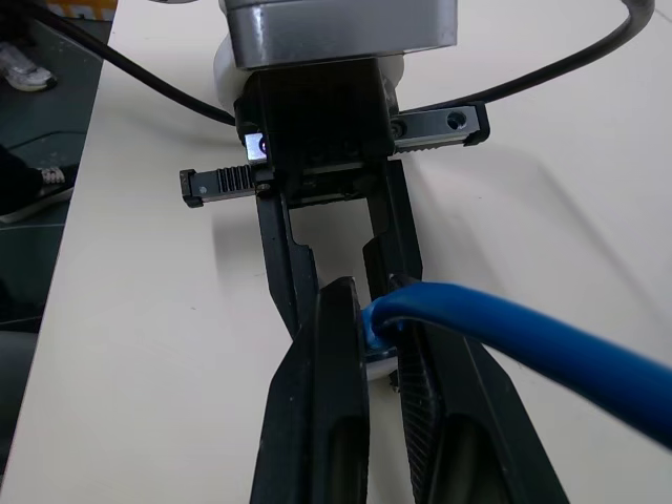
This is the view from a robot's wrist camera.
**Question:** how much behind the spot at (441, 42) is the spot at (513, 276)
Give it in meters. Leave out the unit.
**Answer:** 0.092

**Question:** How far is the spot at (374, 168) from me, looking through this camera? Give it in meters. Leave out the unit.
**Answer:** 0.128

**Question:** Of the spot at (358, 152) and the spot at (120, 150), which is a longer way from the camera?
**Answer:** spot at (120, 150)

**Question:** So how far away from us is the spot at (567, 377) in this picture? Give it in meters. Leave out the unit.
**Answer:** 0.044

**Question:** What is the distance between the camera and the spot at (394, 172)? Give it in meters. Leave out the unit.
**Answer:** 0.128

